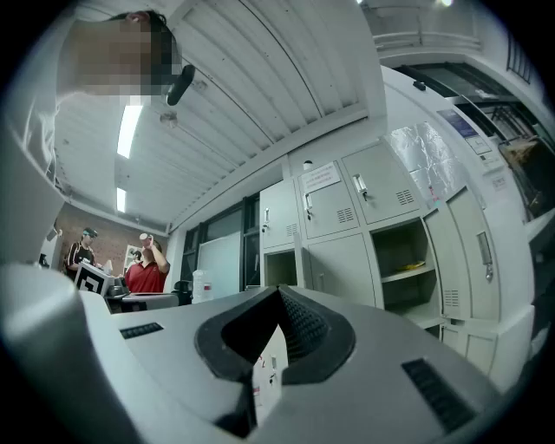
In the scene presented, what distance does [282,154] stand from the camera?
5.444 ft

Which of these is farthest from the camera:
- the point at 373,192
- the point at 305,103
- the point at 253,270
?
the point at 253,270

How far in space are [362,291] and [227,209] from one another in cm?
264.4

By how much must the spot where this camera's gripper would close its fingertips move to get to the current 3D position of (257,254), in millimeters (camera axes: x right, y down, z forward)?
(-287, 452, 1834)

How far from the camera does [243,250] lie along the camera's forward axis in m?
1.903

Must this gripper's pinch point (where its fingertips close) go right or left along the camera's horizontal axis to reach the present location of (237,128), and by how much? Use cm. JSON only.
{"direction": "left", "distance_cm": 51.0}

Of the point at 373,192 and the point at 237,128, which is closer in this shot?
the point at 373,192

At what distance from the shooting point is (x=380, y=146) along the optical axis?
56.6 centimetres

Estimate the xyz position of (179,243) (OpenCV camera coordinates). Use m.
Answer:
(-2.866, 0.643, 3.284)

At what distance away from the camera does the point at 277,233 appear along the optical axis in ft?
2.581

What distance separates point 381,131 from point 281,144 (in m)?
1.216

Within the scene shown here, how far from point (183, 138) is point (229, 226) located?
172.4 cm

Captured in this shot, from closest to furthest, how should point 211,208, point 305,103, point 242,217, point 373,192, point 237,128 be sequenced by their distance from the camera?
1. point 373,192
2. point 305,103
3. point 237,128
4. point 242,217
5. point 211,208

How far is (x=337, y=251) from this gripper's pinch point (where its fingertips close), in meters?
0.539

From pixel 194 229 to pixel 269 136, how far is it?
3.130m

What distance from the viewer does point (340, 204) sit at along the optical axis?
620mm

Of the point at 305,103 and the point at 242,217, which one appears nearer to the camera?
the point at 305,103

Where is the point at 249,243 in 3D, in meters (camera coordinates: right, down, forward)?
(-0.435, 0.341, 1.989)

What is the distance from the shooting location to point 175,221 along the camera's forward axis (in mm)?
3493

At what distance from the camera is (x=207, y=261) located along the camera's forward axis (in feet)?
8.426

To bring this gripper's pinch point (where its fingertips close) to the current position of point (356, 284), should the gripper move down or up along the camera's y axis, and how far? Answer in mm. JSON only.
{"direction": "down", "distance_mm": 208}

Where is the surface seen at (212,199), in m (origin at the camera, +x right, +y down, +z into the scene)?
(-1.264, -0.418, 2.407)

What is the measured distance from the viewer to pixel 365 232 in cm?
51.2

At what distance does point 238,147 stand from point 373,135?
1.714m

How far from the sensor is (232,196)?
2284 mm

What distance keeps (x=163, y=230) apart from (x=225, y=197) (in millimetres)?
3126

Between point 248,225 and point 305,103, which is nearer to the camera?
point 305,103
